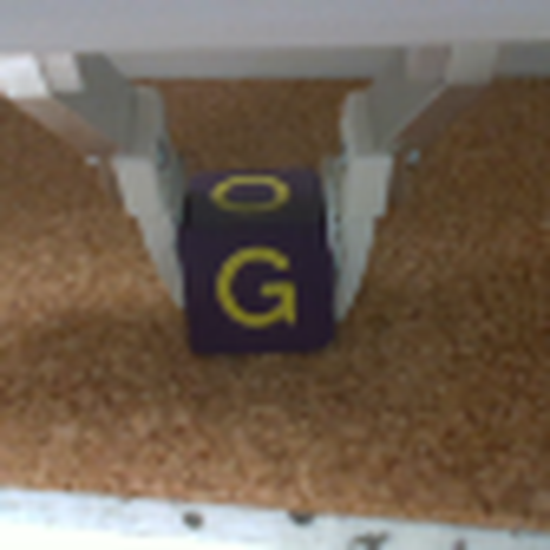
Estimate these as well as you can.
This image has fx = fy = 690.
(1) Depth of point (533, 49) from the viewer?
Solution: 0.358 meters.
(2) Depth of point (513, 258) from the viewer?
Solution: 0.202 meters.
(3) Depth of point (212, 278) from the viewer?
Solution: 0.167 meters.
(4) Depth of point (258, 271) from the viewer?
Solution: 0.167 meters.
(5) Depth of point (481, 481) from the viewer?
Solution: 0.132 meters.
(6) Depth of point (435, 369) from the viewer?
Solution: 0.160 meters.
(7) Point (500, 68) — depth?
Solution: 0.363 meters.
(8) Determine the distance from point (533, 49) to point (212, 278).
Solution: 0.267 meters.
